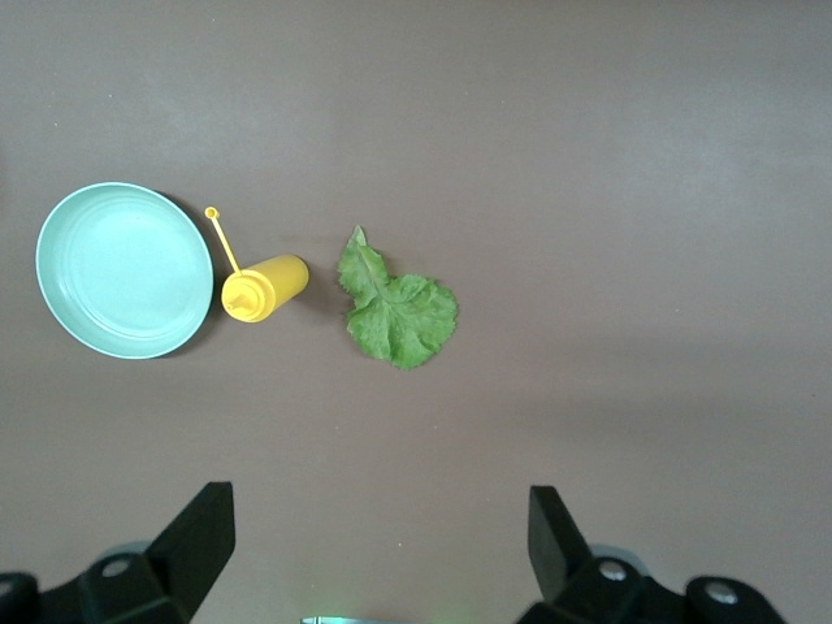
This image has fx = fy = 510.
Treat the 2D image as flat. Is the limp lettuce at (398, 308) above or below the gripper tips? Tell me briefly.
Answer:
In the 2D image, the limp lettuce at (398, 308) is above the gripper tips.
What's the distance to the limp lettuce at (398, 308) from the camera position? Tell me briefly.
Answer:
Its depth is about 57.2 centimetres.
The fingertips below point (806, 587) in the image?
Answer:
No.
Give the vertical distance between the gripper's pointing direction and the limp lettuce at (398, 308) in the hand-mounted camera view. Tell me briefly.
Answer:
Roughly 1.9 centimetres up.
